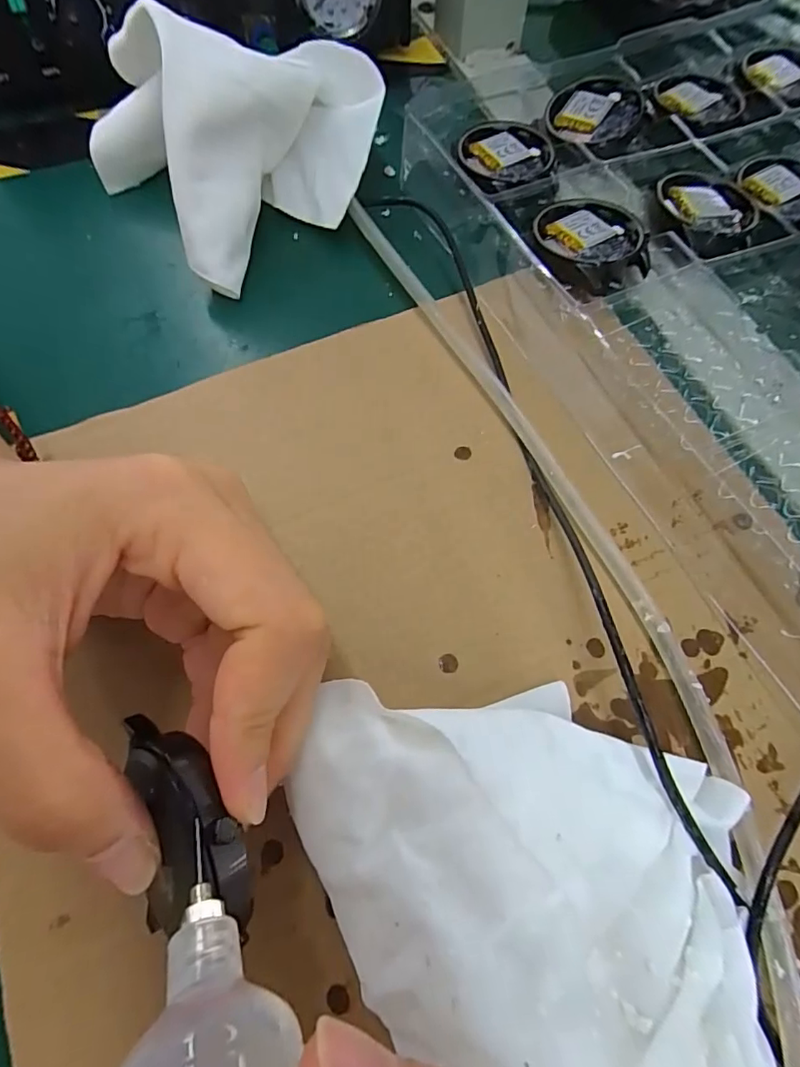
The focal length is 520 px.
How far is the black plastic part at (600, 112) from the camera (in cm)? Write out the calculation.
Endpoints: (545, 111), (645, 110)
Physical size ~ 4.8 cm
Apparent size = sqrt((645 - 545)**2 + (111 - 110)**2) = 100 px
Distance from the camera = focal length * physical size / apparent size = 520 * 4.8 / 100 = 25.0 cm
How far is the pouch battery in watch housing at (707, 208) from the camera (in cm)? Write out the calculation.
Endpoints: (656, 197), (758, 212)
Physical size ~ 4.6 cm
Apparent size = sqrt((758 - 656)**2 + (212 - 197)**2) = 103 px
Distance from the camera = focal length * physical size / apparent size = 520 * 4.6 / 103 = 23.2 cm
